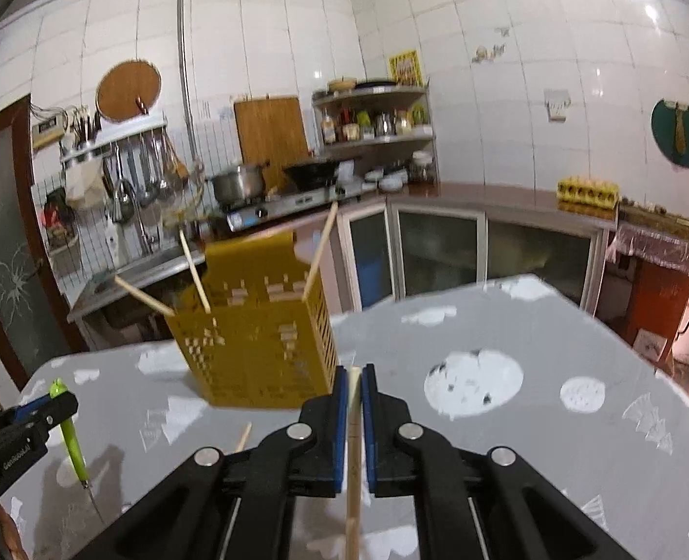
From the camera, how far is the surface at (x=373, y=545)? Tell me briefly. About 149 mm from the camera.
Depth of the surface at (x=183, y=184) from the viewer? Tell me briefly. The surface at (x=183, y=184) sits about 1325 mm away.
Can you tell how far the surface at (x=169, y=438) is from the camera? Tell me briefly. I'd say 259 mm.
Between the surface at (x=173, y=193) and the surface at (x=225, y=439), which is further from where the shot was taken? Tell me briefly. The surface at (x=173, y=193) lies farther out.
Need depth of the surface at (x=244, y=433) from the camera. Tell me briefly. It's about 266 mm away.
